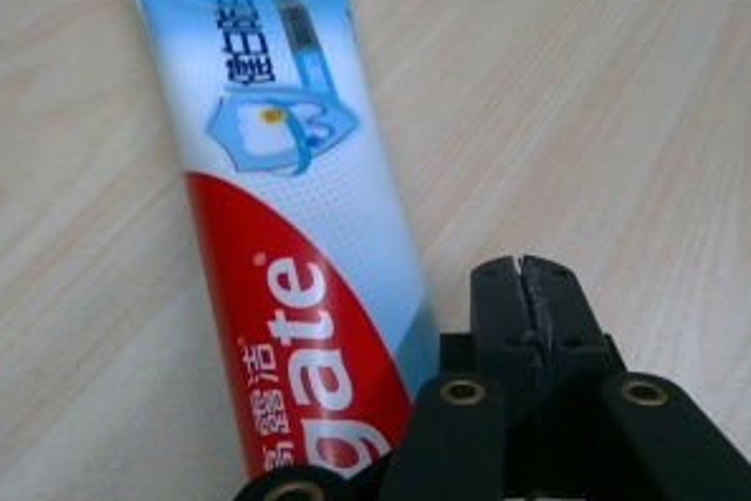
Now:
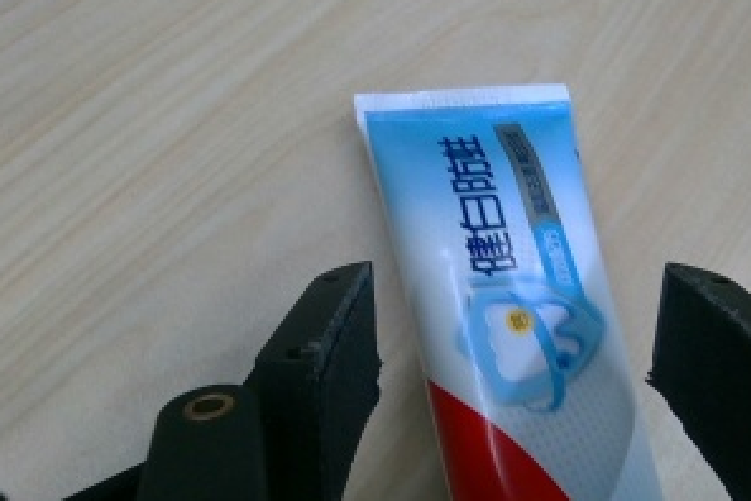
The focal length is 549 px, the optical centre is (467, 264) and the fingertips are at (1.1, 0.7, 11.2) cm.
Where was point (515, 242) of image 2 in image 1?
[275, 64]
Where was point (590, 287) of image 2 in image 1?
[345, 93]
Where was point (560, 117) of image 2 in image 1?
out of view
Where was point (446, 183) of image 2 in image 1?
[211, 22]
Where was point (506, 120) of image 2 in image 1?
out of view
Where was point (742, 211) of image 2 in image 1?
[510, 70]
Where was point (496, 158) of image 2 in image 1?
[265, 8]
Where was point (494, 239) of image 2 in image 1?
[255, 61]
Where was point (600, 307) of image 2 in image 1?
[354, 107]
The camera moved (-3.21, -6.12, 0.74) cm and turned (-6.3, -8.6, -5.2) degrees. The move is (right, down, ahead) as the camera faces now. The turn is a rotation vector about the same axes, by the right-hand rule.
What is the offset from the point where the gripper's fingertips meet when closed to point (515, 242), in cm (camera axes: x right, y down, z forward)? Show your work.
In image 1: (275, 64)
Lens distortion: small
Without the rotation = (275, 64) rotated by (6.3, 8.6, 5.2) degrees = (378, -12)
Parallax in y = -12 - 242 = -254 px
Pixels from centre = -12 - 264 = -276 px
Depth = (focal length · move down - pixels from centre · move ahead) / parallax = (549 · (-6.12) - (-276) · 0.74) / (-254) = (-3359.88 - (-204.24)) / (-254) = -3155.64 / (-254) = 12.4 cm
Right of the camera = (x - centre x) · depth / focal length = (515 - 467) · 12.4 / 549 = 1.1 cm
Down from the camera = (y - centre y) · depth / focal length = (242 - 264) · 12.4 / 549 = -0.5 cm
From the fingertips = (right, down, depth) - fingertips = (1.1, -0.5, 12.4) - (1.1, 0.7, 11.2) = (0.0, -1.2, 1.2) cm
Would closing now pinch that exact spot? maybe
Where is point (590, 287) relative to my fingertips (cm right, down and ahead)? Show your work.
In image 1: (345, 93)
Lens distortion: small
Without the rotation = (345, 93) rotated by (6.3, 8.6, 5.2) degrees = (445, 21)
Parallax in y = 21 - 287 = -266 px
Pixels from centre = 21 - 264 = -243 px
Depth = (focal length · move down - pixels from centre · move ahead) / parallax = (549 · (-6.12) - (-243) · 0.74) / (-266) = (-3359.88 - (-179.82)) / (-266) = -3180.06 / (-266) = 12.0 cm
Right of the camera = (x - centre x) · depth / focal length = (590 - 467) · 12.0 / 549 = 2.7 cm
Down from the camera = (y - centre y) · depth / focal length = (287 - 264) · 12.0 / 549 = 0.5 cm
From the fingertips = (right, down, depth) - fingertips = (2.7, 0.5, 12.0) - (1.1, 0.7, 11.2) = (1.6, -0.2, 0.8) cm
Would closing now pinch that exact spot? maybe
